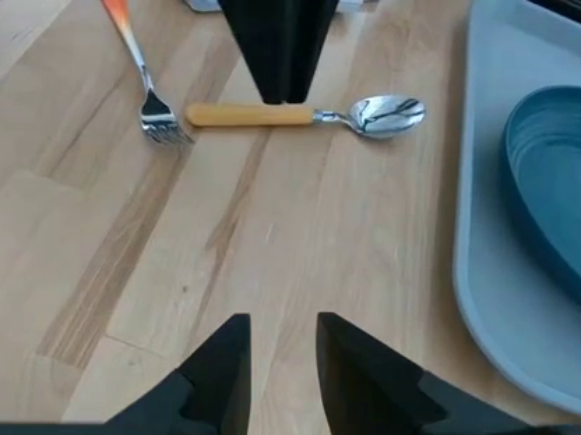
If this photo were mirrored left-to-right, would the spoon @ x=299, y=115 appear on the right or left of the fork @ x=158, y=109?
left
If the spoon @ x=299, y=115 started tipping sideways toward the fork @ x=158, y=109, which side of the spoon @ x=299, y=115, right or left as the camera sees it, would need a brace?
left
